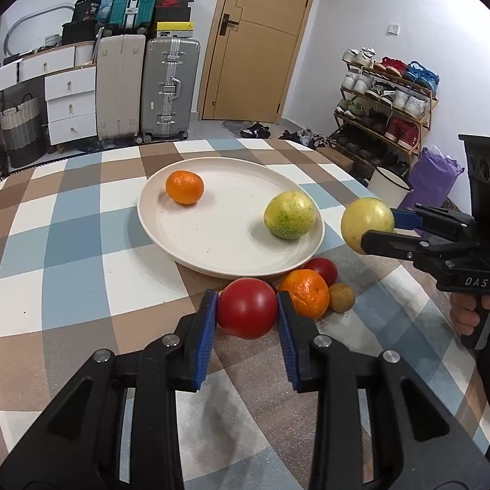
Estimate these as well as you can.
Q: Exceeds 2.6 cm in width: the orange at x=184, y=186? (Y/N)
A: Y
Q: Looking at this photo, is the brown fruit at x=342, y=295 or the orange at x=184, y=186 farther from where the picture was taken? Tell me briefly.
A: The orange, by depth.
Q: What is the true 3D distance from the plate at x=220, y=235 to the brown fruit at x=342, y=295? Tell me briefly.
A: I'd say 15.1 cm.
